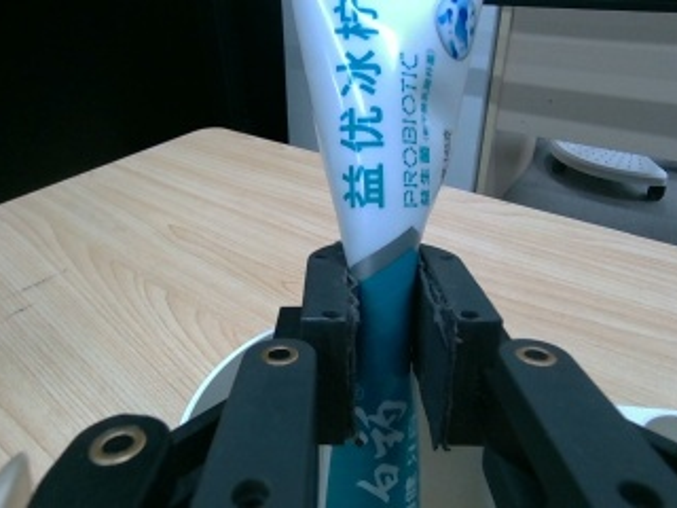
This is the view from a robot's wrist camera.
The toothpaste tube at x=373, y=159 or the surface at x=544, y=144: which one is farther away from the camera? the surface at x=544, y=144
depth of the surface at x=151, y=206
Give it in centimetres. around 39.7 centimetres
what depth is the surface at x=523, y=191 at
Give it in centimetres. around 169.2 centimetres
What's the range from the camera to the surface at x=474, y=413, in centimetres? around 7.7 centimetres
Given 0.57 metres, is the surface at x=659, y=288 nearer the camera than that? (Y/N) Y
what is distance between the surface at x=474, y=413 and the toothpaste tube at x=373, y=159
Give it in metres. around 0.049 metres
